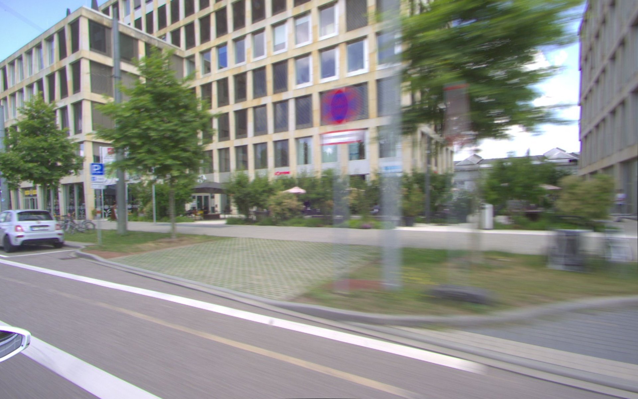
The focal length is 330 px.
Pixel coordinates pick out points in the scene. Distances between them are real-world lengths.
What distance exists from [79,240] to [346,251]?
12.4 m

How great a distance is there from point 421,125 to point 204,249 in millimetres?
7816

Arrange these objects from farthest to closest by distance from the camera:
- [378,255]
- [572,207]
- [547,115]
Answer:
[572,207]
[378,255]
[547,115]

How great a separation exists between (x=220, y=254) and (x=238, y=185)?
35.2ft

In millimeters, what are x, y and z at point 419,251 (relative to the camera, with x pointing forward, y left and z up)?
(9110, -2790, -1243)

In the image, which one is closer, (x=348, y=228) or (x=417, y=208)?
(x=348, y=228)

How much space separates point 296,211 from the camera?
18935mm

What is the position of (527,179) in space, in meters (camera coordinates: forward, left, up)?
(14.91, -9.50, 1.16)

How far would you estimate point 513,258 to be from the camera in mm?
8478

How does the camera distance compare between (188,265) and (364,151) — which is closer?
(188,265)

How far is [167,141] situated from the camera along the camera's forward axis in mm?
14655

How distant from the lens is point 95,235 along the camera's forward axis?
680 inches

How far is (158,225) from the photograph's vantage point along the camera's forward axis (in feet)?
70.5

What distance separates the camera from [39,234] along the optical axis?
12.0 metres

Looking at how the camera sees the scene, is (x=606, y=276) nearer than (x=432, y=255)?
Yes

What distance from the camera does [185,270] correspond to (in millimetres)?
7835

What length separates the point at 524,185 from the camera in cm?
1497

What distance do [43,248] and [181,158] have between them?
6310 mm

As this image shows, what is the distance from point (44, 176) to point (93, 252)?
13636 millimetres

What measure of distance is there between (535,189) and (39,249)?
2064 centimetres

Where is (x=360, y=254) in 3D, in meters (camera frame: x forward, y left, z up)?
(9.39, -1.18, -1.35)

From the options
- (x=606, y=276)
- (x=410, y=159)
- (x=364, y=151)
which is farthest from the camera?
(x=364, y=151)

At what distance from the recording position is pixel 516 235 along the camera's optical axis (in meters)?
12.4
